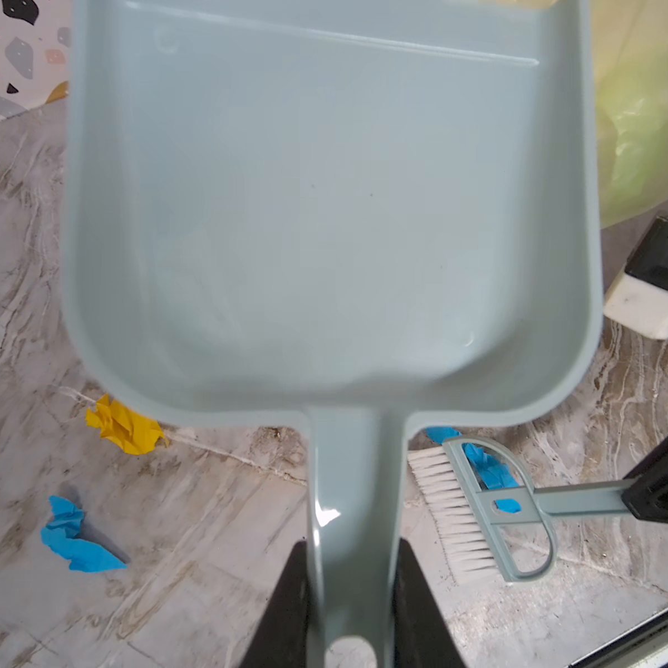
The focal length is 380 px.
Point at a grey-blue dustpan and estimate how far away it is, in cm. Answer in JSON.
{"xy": [327, 201], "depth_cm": 10.4}
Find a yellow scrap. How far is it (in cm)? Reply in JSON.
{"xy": [126, 427], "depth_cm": 33.5}
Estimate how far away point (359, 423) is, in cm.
8.2
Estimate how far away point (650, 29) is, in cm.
12.3
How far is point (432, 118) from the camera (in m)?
0.11
